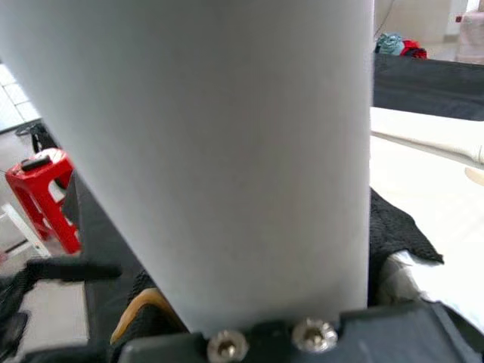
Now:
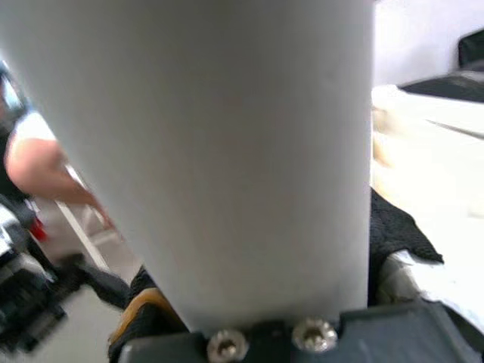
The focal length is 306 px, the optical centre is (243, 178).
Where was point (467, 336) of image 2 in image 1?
on the gripper
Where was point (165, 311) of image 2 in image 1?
on the gripper
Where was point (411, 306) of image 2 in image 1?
on the gripper
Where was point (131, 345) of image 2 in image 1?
on the gripper
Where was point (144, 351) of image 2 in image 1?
on the gripper
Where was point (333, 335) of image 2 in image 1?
on the gripper
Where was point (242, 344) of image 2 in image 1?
on the gripper
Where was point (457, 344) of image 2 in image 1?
on the gripper
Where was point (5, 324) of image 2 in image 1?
out of view
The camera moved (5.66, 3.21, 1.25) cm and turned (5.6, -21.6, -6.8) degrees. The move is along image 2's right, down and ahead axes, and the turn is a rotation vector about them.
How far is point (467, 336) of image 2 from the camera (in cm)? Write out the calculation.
Match in image 1: it moves with the camera, so can't triangulate
Depth by eye: about 6.0 cm
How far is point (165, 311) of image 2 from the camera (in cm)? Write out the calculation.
Match in image 1: it moves with the camera, so can't triangulate
Depth by eye: about 7.0 cm
